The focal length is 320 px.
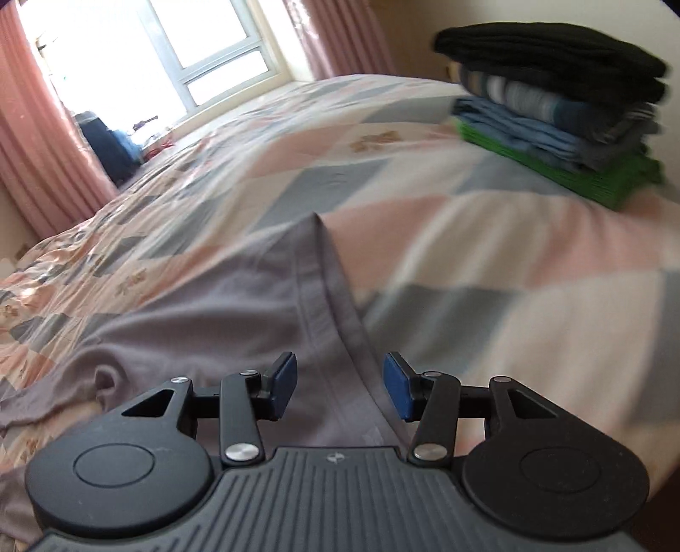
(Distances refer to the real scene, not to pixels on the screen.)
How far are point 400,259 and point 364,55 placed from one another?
6.238ft

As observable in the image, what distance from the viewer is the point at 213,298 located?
32.9 cm

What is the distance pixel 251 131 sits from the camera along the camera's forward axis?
0.90 m

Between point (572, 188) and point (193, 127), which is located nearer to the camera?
point (572, 188)

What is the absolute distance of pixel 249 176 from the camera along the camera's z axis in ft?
1.68

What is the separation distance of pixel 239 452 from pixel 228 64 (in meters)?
2.97

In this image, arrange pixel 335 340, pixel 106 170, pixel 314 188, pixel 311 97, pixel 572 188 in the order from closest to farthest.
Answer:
pixel 335 340
pixel 572 188
pixel 314 188
pixel 311 97
pixel 106 170

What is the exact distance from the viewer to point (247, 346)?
260mm

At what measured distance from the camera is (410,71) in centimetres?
171.1

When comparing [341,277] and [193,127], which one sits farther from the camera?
[193,127]

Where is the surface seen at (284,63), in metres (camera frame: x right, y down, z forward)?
(-0.455, -1.900, 2.167)

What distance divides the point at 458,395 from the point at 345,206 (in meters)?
0.32

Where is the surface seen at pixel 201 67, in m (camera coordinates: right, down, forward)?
(-1.154, -1.865, 2.023)

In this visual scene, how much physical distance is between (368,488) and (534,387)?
17.3 centimetres

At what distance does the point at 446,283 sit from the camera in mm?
252

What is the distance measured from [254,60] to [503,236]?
2.82 m

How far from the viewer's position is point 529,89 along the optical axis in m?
0.25

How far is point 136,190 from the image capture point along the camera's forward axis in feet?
3.35

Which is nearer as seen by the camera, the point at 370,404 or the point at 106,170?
the point at 370,404

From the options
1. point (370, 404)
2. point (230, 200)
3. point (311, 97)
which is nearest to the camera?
point (370, 404)

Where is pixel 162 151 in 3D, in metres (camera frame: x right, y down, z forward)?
(-1.357, -1.052, 2.019)

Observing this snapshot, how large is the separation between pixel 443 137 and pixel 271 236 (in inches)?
12.51

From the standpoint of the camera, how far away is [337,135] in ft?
1.66
